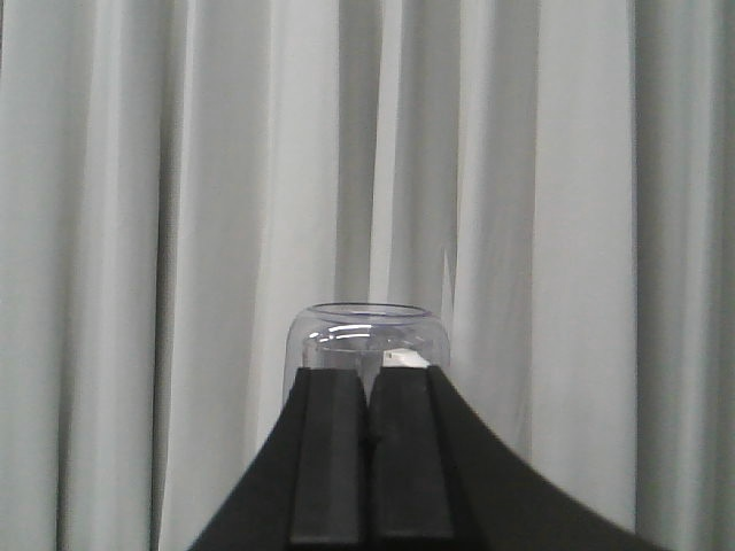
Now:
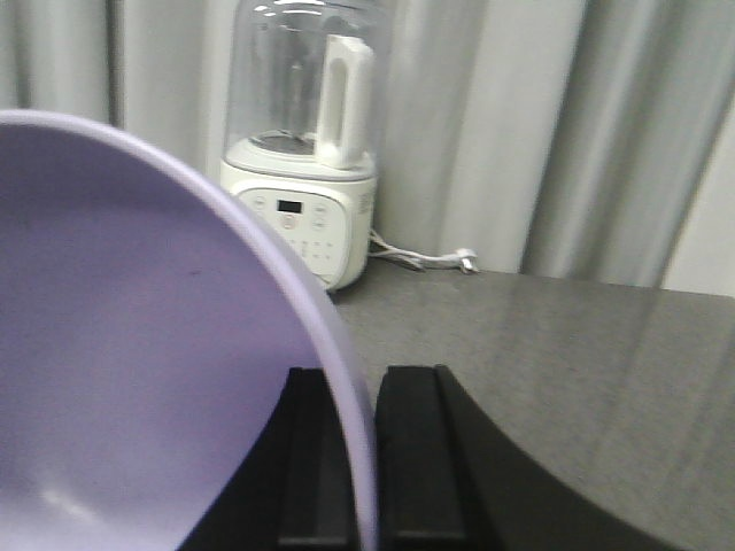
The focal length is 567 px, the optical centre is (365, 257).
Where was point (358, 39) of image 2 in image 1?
[412, 351]
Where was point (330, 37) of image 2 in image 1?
[383, 353]
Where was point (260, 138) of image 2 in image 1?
hidden
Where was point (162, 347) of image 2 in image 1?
out of view
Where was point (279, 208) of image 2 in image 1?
out of view
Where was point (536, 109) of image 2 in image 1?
[609, 391]
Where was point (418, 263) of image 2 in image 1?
out of view
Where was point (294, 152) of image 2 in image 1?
hidden
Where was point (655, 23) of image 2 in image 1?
[711, 293]
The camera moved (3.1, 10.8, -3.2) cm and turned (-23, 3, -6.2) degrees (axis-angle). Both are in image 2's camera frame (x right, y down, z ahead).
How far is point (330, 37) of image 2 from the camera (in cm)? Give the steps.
In image 1: (383, 353)
Lens distortion: small
With the camera's turn undone = (383, 353) rotated by (23, -3, 6.2) degrees = (355, 122)
Shift in y = 122 - 37 = 85 px
Pixels from centre = 122 - 257 = -135 px
Depth = (focal length * move down - pixels from centre * move ahead) / shift = (567 * 10.8 - (-135) * (-3.2)) / 85 = (6123.6 - 432) / 85 = 5691.6 / 85 = 67.0 cm
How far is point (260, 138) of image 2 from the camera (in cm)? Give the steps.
In image 1: hidden, so can't triangulate
Depth by eye: about 75.7 cm
